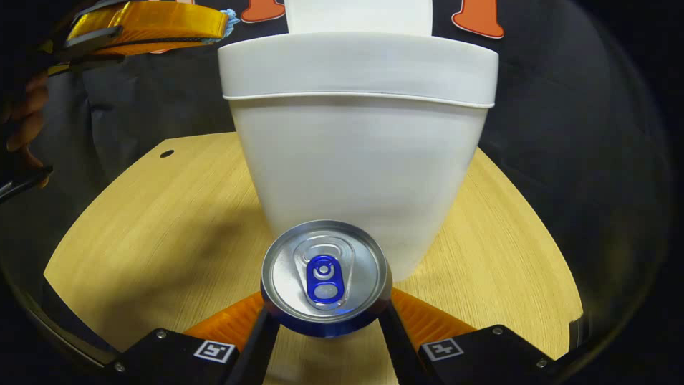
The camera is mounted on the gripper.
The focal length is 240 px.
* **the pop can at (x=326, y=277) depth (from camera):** 0.106 meters
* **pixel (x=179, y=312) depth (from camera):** 0.213 meters
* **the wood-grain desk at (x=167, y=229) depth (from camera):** 0.343 meters
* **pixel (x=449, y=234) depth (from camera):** 0.314 meters
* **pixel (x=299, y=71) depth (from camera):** 0.125 meters
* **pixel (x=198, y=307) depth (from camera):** 0.226 meters
